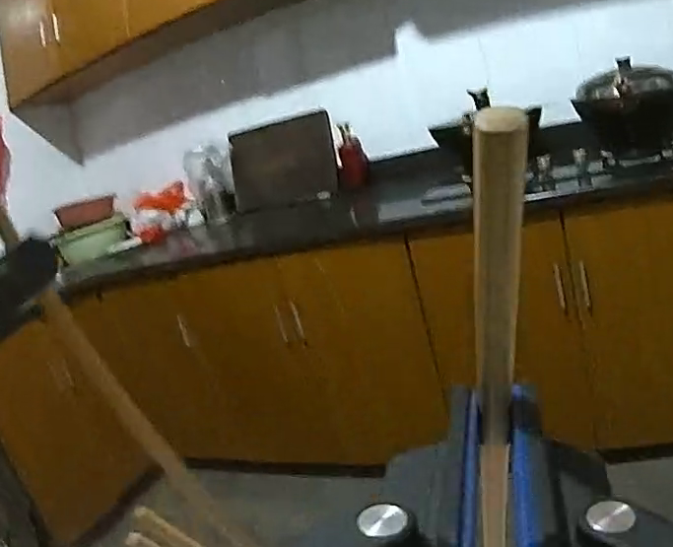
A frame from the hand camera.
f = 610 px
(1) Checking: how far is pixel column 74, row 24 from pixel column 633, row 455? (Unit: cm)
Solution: The distance is about 235.4 centimeters.
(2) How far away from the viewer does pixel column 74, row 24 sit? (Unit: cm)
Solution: Approximately 199.2 centimeters.
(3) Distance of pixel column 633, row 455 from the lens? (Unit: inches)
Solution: The camera is 56.9 inches from pixel column 633, row 455.
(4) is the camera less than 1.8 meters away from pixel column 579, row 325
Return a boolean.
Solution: true
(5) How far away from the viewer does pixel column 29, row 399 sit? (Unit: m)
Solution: Roughly 1.692 meters from the viewpoint.
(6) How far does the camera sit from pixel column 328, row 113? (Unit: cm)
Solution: Its depth is about 206.9 centimeters.
